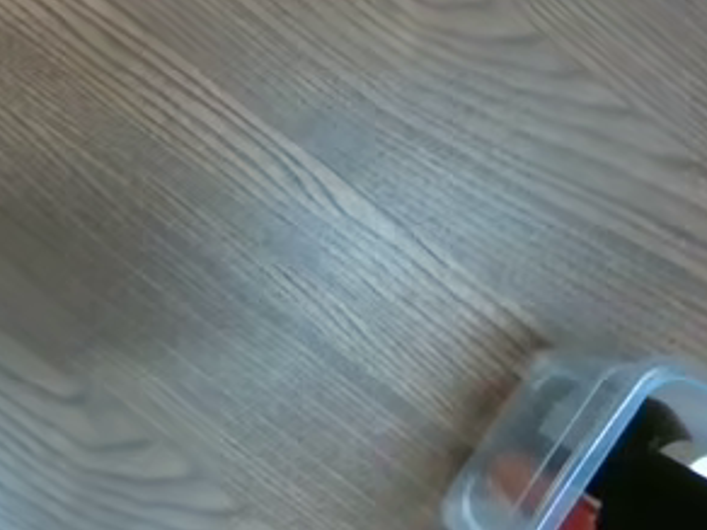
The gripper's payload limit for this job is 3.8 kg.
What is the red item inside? The red item is inside a clear plastic container.
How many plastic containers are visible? One
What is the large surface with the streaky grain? A wood-grain surface
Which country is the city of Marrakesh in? Marrakesh is in Morocco.
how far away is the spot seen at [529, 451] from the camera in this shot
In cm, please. 43.3 centimeters.
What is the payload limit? The payload limit is 3.8 kg.
